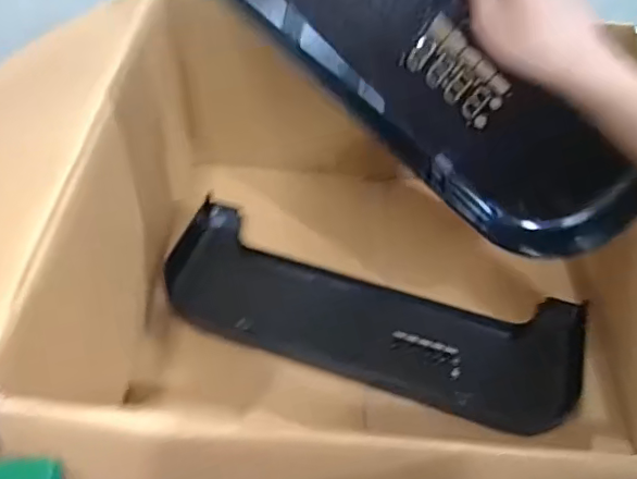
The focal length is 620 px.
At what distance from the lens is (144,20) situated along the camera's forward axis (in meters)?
0.64

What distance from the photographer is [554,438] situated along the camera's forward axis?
0.66 meters

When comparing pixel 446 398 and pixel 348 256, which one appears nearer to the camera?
pixel 446 398

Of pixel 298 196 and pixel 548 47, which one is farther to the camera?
pixel 298 196

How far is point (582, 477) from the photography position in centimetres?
37.1

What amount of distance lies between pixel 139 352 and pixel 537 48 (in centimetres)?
50.9

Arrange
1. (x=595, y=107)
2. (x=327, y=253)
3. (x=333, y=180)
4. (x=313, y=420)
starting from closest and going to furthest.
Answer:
1. (x=595, y=107)
2. (x=313, y=420)
3. (x=327, y=253)
4. (x=333, y=180)

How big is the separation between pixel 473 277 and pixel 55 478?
2.038ft

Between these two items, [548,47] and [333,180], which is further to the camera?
[333,180]

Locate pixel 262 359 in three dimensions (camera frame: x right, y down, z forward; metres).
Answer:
(-0.064, 0.137, 0.709)

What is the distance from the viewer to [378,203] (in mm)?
881

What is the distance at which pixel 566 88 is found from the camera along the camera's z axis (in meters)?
0.39

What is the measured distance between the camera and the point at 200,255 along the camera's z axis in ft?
2.60

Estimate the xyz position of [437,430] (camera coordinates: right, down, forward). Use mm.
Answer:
(127, 204, 664)

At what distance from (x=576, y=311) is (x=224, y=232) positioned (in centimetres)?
44.6

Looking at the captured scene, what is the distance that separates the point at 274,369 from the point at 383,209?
298 mm

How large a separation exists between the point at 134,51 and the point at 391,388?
1.462 feet

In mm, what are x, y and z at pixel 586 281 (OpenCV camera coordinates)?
(348, 54, 807)

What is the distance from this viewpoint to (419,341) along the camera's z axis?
0.73m

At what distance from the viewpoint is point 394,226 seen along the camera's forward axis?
2.902 feet

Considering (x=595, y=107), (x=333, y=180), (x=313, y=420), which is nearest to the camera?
(x=595, y=107)

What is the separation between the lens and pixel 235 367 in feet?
2.30

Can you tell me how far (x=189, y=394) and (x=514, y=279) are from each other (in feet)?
1.53
